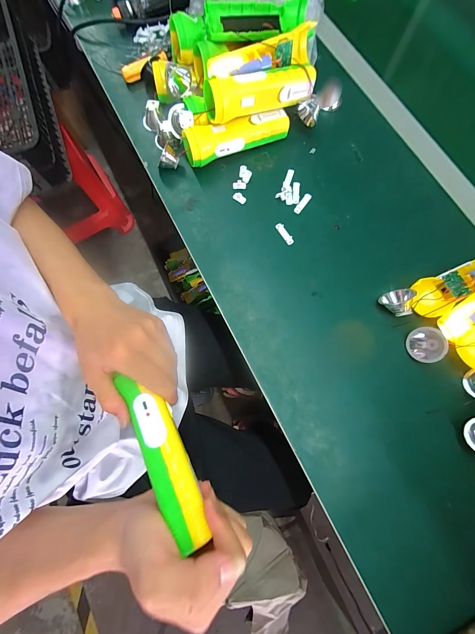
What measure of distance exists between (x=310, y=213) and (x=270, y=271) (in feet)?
0.381

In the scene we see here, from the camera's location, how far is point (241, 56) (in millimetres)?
359

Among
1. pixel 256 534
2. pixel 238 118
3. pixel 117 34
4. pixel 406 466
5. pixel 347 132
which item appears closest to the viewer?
pixel 406 466

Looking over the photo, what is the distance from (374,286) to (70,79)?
5.102ft

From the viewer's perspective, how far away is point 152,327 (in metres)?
0.246

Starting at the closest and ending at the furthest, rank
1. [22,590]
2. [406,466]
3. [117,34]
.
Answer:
[22,590] → [406,466] → [117,34]

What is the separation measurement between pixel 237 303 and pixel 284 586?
91.8cm

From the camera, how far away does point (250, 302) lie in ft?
1.199

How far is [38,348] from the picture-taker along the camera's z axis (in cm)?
24.1

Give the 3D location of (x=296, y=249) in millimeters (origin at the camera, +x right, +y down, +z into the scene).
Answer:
(89, -102, 385)

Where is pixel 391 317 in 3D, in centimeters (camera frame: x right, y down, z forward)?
(20.9, 0.0, 35.0)

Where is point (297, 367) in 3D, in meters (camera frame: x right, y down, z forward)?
(0.080, 0.067, 0.340)

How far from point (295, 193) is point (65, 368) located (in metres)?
0.391

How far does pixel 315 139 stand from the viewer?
0.427m

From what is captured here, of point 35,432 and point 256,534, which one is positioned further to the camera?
point 256,534

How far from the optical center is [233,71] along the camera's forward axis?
363 mm

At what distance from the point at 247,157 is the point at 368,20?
2.264ft

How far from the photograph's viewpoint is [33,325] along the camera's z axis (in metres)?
0.232

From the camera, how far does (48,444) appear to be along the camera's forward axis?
254 mm

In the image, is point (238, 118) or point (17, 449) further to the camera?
point (238, 118)

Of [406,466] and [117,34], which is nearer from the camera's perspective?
[406,466]

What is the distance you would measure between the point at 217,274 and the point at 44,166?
0.670 m

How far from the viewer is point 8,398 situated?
21.8 cm
